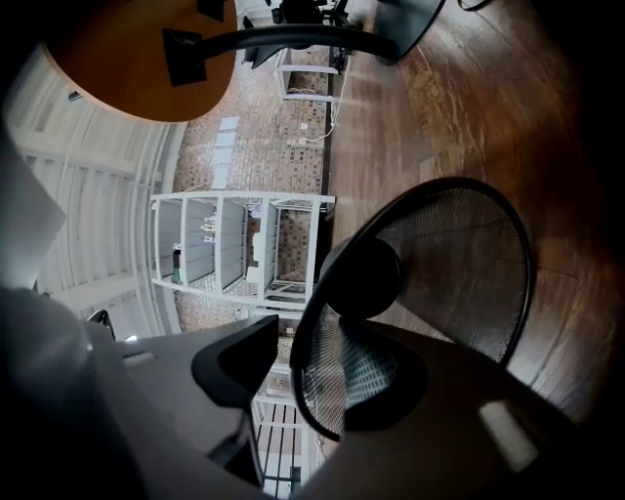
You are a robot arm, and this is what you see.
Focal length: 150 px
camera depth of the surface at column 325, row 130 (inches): 62.9
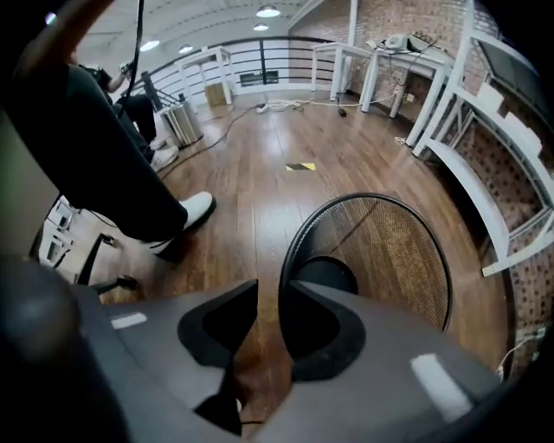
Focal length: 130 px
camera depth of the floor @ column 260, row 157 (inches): 23.5
